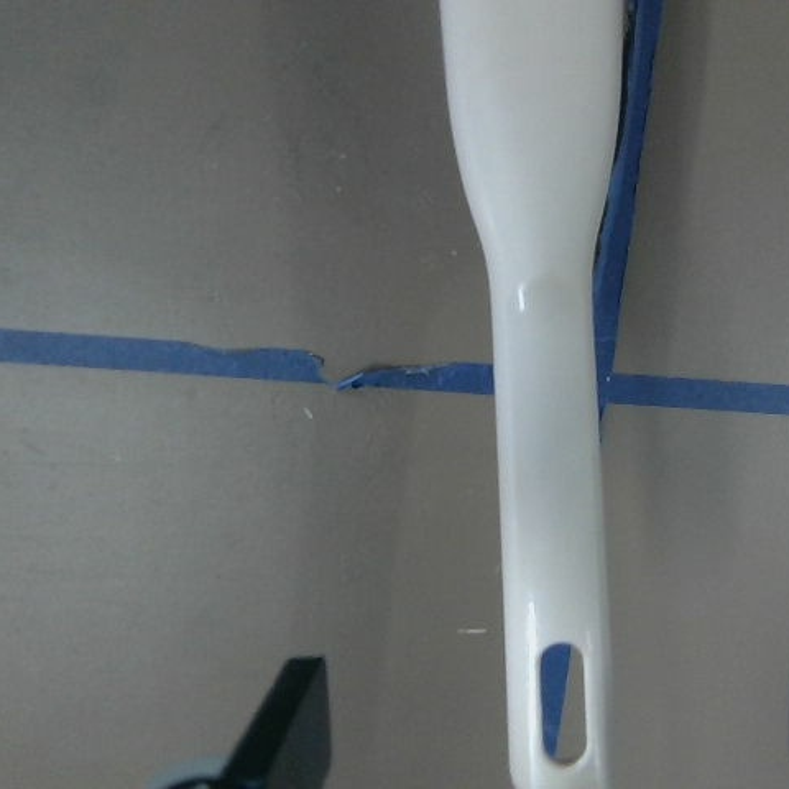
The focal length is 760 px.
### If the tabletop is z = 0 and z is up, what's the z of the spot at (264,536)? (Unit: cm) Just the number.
0.0

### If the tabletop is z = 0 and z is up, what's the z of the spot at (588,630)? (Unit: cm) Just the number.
8.2

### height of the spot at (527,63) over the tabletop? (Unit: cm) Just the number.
5.6

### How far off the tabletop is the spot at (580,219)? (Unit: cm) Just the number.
5.8

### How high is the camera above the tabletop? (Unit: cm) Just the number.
22.5

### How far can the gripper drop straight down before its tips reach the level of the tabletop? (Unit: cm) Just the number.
9.2

